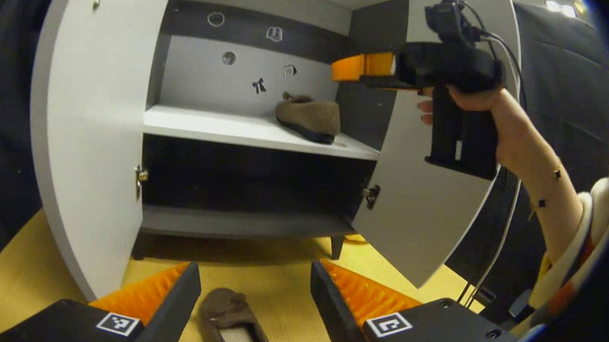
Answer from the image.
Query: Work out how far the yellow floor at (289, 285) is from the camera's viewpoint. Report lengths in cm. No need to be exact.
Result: ~49 cm
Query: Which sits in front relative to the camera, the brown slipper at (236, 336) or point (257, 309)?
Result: the brown slipper at (236, 336)
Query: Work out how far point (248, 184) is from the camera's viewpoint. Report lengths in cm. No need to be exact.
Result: ~66 cm
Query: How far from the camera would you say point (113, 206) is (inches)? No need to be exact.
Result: ~9 in
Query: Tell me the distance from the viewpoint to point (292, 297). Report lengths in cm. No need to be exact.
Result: ~46 cm
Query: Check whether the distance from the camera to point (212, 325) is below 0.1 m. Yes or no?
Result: no
